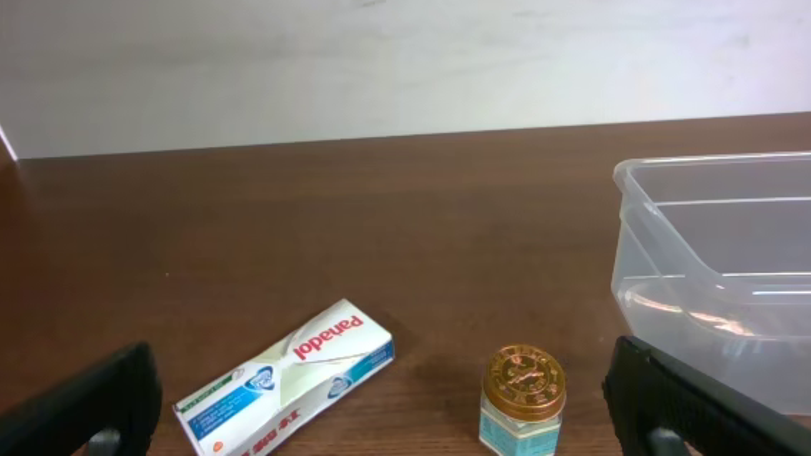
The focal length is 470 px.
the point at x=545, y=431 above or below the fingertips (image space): Below.
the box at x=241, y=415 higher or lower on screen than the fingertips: Lower.
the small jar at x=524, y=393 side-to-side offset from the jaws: Right by 66 millimetres.
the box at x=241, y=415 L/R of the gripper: Left.
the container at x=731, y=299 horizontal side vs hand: Right.
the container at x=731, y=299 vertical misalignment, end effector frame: Down by 62 millimetres.
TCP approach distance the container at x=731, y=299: 99 millimetres.
